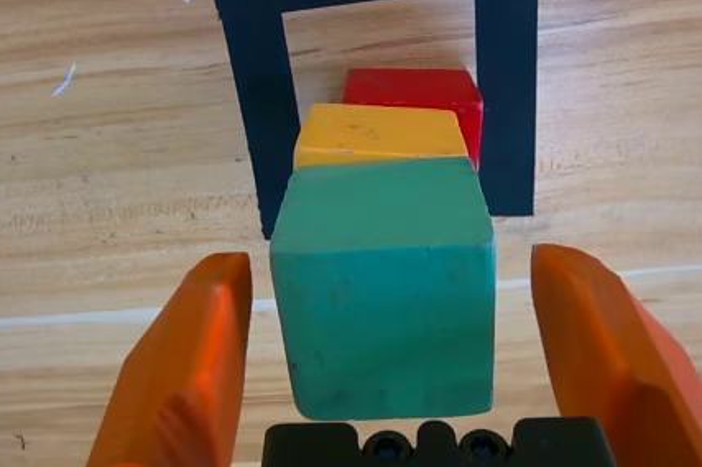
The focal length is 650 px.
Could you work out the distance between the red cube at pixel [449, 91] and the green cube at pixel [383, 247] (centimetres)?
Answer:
9.8
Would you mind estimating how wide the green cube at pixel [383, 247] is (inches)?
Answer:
1.5
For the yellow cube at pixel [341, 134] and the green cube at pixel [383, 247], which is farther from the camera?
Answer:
yellow cube
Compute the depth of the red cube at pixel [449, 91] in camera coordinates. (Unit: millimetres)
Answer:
194
